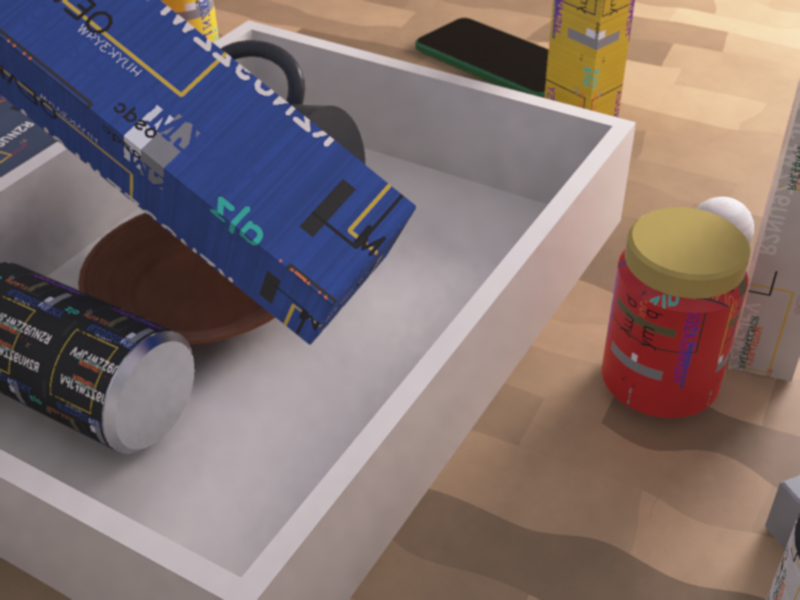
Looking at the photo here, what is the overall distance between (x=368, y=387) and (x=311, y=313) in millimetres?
90

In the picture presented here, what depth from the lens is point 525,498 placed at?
508 mm

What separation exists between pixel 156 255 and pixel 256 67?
192 millimetres

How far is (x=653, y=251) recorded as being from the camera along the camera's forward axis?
497 millimetres

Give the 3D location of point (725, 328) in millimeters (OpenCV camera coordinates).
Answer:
(161, 14, 506)

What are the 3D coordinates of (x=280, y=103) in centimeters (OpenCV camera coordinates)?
(-5.7, -9.4, 49.2)

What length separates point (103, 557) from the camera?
0.417 meters

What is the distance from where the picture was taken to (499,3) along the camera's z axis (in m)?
0.947

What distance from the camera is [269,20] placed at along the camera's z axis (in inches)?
36.45

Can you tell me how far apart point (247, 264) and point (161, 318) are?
0.440ft

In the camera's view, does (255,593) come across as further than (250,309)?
No

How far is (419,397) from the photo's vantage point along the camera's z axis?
460 mm

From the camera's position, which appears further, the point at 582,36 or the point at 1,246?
the point at 582,36

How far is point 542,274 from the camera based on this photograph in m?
0.566

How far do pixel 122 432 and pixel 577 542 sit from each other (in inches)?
8.91

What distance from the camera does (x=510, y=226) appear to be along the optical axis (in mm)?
676

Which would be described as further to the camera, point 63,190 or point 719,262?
point 63,190

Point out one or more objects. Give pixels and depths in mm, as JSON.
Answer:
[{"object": "can", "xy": [90, 362], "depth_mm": 493}]
